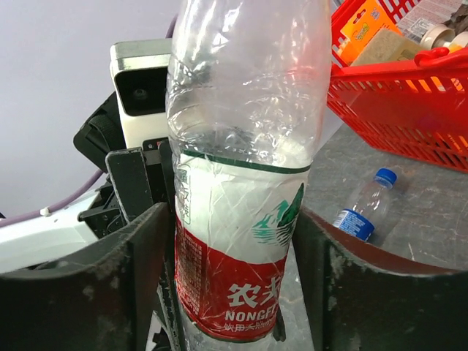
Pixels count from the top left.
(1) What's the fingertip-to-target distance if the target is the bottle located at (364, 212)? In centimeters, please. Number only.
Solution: 35.9
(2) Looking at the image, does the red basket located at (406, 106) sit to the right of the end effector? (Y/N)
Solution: Y
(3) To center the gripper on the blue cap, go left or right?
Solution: right
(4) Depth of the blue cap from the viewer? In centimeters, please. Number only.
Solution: 46.1
